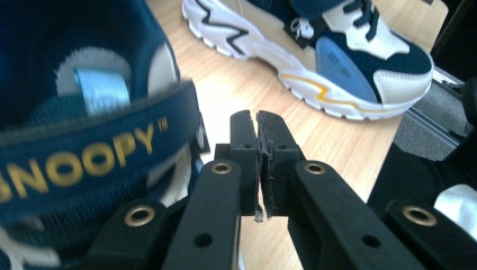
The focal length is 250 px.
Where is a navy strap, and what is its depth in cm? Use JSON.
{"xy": [65, 159], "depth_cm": 5.9}
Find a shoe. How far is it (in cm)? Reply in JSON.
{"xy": [351, 69], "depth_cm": 18.1}
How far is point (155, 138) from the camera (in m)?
0.074
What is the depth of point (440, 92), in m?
1.255
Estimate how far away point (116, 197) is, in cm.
6.2
